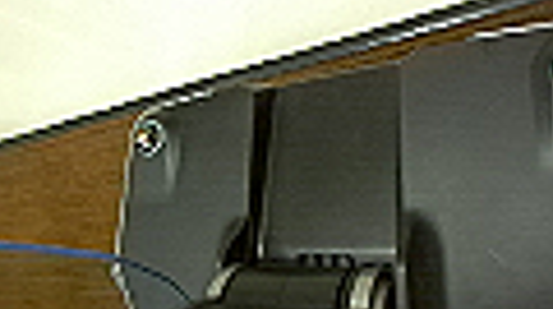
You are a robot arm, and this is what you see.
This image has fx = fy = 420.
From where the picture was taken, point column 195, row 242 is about 55.2 centimetres away.
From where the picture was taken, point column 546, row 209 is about 37.1 centimetres away.
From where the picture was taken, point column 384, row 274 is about 36.8 centimetres away.
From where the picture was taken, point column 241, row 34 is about 83.7 centimetres away.
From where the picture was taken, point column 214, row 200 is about 55.3 centimetres away.
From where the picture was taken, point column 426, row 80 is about 44.8 centimetres away.
